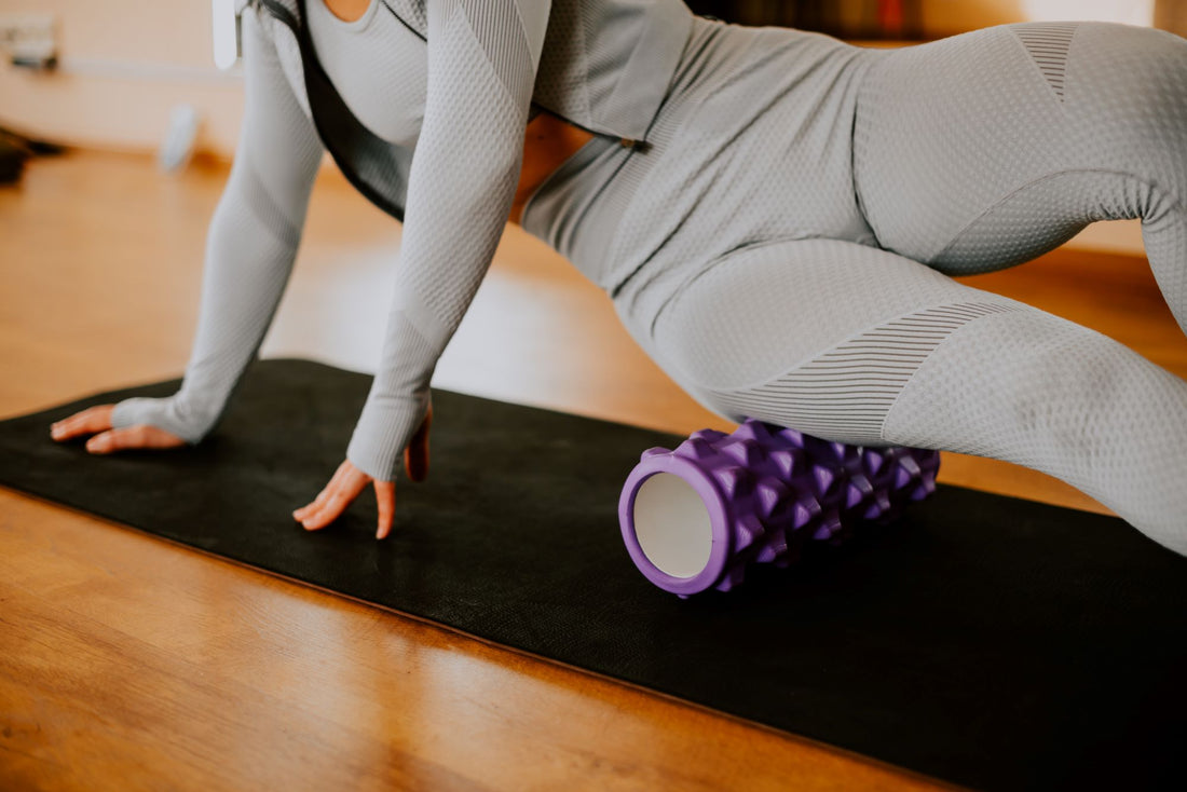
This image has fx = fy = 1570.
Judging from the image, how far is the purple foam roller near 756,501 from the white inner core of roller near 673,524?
0.09 metres
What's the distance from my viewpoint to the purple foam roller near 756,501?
1.29 metres
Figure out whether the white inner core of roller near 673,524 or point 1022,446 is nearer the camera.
point 1022,446
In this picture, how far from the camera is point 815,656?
1.24 metres
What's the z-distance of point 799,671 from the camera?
1.22 metres
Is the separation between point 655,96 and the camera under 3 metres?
yes
